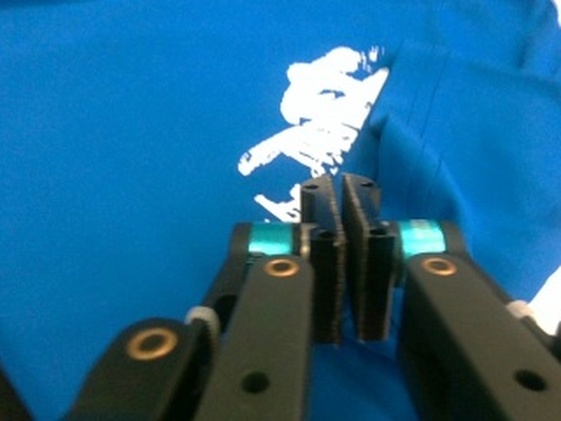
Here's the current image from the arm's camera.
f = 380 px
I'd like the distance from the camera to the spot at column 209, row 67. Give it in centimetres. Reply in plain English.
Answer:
The distance from the camera to the spot at column 209, row 67 is 15.6 centimetres.
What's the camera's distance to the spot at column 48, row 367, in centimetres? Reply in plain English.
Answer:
Looking through the camera, the spot at column 48, row 367 is about 10.3 centimetres away.
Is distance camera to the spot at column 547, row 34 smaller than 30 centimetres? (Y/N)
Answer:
Y
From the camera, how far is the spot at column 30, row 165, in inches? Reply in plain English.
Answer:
Measured from the camera, the spot at column 30, row 165 is 5.3 inches away.
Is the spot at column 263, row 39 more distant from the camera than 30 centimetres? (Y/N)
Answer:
N
